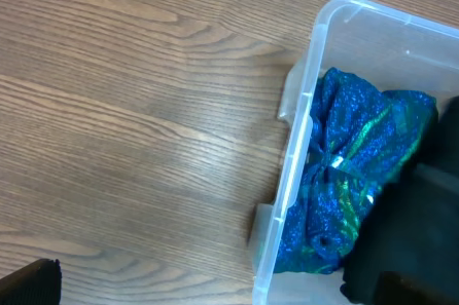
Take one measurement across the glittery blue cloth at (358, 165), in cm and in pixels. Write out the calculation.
Real size ≈ 19.8 cm
Opposite edges: (328, 273), (379, 91)
Size in pixels = sqrt((379 - 328)^2 + (273 - 91)^2) = 189 px
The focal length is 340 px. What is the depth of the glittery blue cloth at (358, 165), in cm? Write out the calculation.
Distance = focal length * real size / size in pixels = 340 * 19.8 / 189 = 35.6 cm
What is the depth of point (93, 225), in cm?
37.6
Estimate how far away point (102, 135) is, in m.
0.378
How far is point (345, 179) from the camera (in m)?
0.329
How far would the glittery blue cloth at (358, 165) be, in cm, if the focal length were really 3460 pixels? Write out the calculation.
Distance = focal length * real size / size in pixels = 3460 * 19.8 / 189 = 362.5 cm
